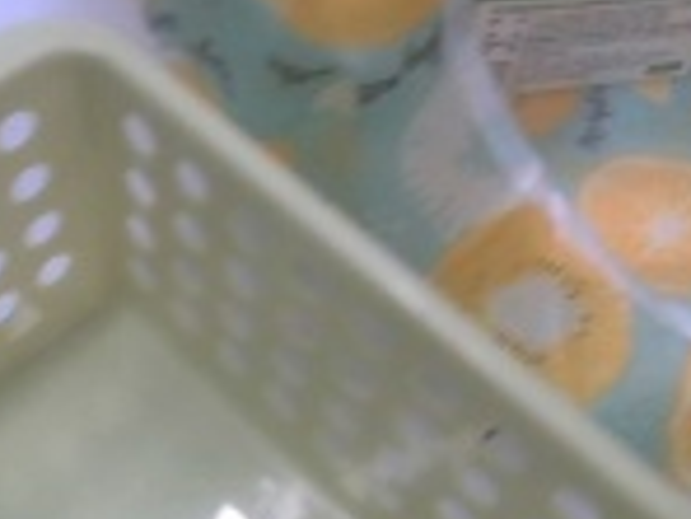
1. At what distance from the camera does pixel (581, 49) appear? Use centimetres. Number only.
29.3
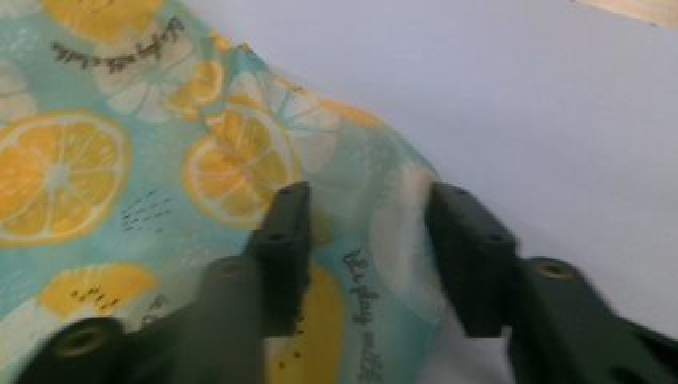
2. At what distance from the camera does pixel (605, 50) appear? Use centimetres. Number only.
15.5
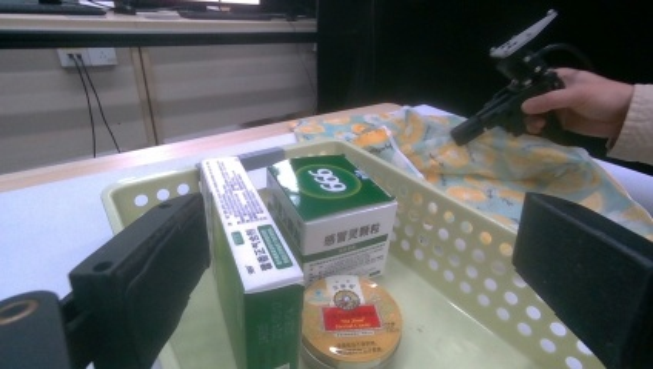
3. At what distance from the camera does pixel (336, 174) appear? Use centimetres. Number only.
27.6
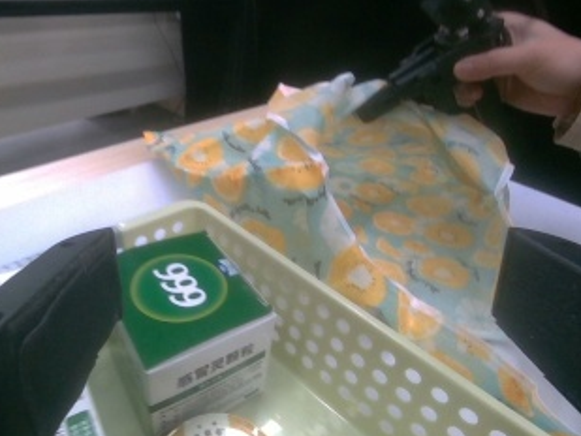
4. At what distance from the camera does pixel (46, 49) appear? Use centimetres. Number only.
133.7
